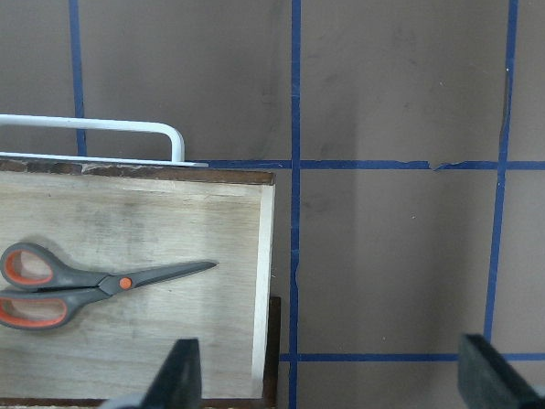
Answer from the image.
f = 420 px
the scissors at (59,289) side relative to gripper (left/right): left
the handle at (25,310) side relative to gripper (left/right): left
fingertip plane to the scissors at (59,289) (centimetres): 20.4
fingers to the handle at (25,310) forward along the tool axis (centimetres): 20.4
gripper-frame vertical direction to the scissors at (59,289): down
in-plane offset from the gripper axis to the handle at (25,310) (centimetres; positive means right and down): [-24.8, 6.6]
